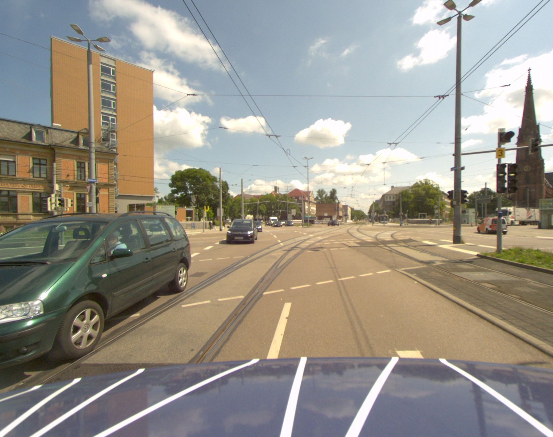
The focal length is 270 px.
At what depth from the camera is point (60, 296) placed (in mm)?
3230

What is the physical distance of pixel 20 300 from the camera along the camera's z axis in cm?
302

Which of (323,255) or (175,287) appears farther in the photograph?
(323,255)

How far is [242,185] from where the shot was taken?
60.3m

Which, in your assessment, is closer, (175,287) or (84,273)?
(84,273)

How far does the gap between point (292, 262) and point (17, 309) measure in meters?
8.48

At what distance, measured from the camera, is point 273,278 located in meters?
7.96

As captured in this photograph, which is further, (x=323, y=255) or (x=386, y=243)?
(x=386, y=243)

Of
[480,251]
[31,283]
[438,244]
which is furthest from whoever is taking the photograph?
[438,244]

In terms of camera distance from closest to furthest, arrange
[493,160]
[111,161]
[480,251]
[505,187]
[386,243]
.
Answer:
[505,187] < [493,160] < [480,251] < [386,243] < [111,161]

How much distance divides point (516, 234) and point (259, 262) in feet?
101

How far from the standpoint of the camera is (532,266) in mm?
7812

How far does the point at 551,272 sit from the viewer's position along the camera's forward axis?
6897mm

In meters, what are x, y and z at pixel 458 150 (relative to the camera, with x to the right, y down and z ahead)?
(10.67, -3.92, 14.73)

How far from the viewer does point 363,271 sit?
849cm

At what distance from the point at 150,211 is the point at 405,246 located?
68.9 m

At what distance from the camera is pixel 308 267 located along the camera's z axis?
31.4ft

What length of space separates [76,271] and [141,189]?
232 ft

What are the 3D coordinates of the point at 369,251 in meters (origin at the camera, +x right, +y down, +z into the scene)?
(4.86, 1.73, 13.50)

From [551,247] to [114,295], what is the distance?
69.7 feet

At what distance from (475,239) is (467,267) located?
16.3 metres

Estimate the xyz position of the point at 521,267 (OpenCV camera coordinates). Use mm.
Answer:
(7767, 1548, 7744)

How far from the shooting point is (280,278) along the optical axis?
7.76 m
